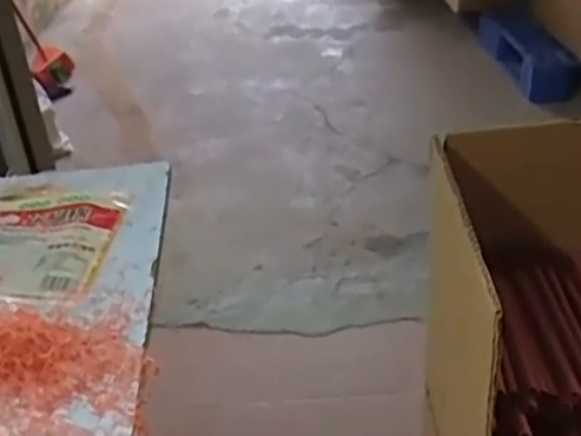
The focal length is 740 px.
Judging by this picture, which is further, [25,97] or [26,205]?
[25,97]

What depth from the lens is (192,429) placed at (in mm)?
1449

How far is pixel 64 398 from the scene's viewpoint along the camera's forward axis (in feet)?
1.707

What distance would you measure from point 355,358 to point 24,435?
3.738 ft

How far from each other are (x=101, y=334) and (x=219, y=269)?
1264 millimetres

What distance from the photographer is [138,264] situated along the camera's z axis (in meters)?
0.651

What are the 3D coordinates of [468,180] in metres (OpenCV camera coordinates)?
(0.167, -0.035, 0.704)

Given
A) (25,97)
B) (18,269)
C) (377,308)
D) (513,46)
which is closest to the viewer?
(18,269)

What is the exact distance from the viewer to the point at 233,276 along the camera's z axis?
1.828 metres

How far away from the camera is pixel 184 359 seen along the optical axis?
5.365ft

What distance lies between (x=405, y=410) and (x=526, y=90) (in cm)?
141.9

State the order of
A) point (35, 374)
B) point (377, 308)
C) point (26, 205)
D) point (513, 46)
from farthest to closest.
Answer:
point (513, 46) > point (377, 308) > point (26, 205) > point (35, 374)

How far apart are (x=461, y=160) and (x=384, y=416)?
88.7cm

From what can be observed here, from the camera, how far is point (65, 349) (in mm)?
549

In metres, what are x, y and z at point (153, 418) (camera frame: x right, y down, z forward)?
(-0.275, 0.404, 1.472)

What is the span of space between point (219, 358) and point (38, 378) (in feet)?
3.714

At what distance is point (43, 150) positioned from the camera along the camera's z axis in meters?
1.682

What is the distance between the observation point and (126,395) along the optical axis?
521 mm

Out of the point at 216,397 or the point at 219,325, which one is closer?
the point at 216,397

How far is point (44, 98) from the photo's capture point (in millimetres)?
2670

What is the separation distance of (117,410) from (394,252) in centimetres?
148.9

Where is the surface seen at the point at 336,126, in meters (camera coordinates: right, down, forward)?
(0.157, -0.313, 2.540)
